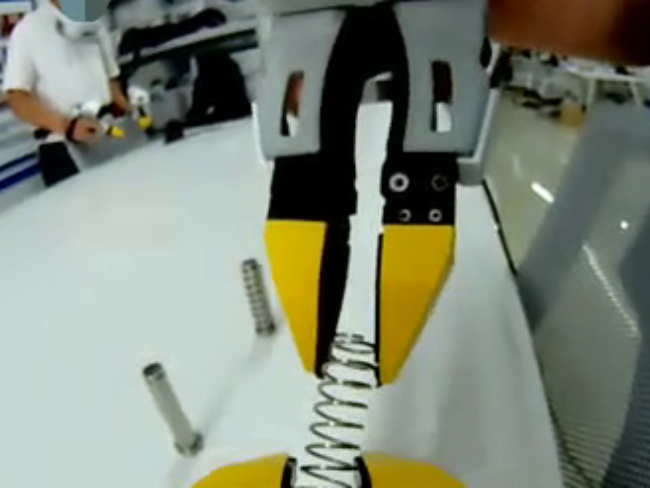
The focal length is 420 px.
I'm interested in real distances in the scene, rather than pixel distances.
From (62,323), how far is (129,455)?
20.8 centimetres

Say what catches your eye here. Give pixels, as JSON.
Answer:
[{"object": "spring", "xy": [338, 415]}]

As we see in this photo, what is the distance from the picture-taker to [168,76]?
273.6 centimetres

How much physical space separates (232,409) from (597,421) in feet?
0.71

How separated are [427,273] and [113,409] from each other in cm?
23.3

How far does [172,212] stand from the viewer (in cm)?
61.1

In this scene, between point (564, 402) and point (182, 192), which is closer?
point (564, 402)

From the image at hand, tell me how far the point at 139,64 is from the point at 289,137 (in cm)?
266.8

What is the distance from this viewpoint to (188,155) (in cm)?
109.3

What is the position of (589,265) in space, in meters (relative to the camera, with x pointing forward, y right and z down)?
(0.256, 0.189, 0.014)

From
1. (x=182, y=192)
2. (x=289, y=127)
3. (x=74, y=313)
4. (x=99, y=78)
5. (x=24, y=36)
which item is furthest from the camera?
(x=99, y=78)

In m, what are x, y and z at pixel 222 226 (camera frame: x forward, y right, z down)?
(0.526, -0.131, -0.023)

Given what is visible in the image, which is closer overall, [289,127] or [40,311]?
[289,127]

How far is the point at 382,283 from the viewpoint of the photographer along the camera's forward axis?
11.5cm

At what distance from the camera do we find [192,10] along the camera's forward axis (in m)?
2.17

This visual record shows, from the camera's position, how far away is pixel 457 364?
24.6 centimetres

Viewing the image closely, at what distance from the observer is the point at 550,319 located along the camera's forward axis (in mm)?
284

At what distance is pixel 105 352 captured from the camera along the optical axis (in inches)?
11.69
